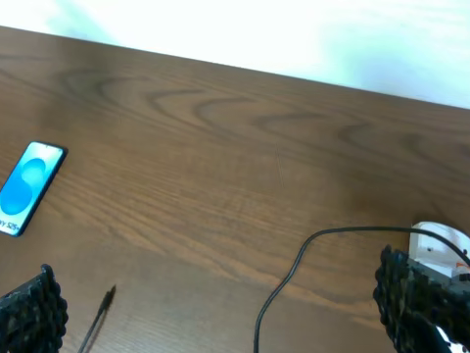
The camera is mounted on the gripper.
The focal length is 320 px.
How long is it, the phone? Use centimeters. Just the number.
16
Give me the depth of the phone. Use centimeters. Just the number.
50
